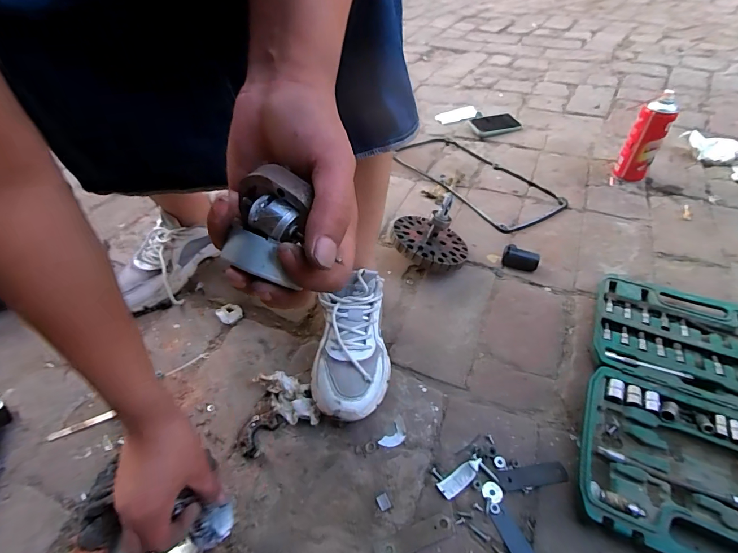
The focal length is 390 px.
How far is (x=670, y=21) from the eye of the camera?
5.626 feet

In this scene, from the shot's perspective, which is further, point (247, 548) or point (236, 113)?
point (247, 548)

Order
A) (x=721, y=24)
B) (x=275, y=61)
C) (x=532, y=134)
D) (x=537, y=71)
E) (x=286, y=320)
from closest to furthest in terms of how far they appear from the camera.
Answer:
(x=275, y=61) → (x=286, y=320) → (x=532, y=134) → (x=537, y=71) → (x=721, y=24)

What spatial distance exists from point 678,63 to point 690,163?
2.487 ft

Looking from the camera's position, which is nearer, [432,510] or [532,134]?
[432,510]

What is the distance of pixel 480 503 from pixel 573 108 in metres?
1.175

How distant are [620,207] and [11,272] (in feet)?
3.144

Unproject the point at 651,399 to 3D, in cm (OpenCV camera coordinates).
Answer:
(34.3, 14.9, 46.7)

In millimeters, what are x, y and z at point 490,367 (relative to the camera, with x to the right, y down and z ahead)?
(176, 131, 556)

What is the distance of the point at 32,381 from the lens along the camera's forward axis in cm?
55.6

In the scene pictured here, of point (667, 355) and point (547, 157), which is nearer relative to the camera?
point (667, 355)

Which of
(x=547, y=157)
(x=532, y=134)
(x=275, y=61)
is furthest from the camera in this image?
(x=532, y=134)

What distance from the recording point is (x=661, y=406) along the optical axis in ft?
1.507

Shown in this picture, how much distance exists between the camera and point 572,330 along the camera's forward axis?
586mm

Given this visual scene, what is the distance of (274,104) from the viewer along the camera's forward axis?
0.211 metres

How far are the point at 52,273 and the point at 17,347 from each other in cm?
45.7

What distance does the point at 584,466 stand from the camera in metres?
0.418

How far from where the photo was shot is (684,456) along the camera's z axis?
0.435 metres

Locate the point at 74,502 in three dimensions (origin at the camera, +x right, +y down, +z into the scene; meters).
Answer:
(-0.341, 0.262, 0.446)

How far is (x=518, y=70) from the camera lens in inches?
56.99

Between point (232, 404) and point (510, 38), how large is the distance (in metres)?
1.847

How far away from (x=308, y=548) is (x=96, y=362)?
0.283m

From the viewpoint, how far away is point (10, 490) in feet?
1.499
